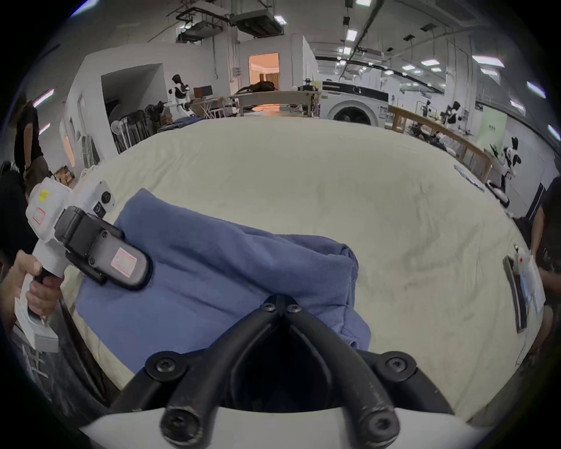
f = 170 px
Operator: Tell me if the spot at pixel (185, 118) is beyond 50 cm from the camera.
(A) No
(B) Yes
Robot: B
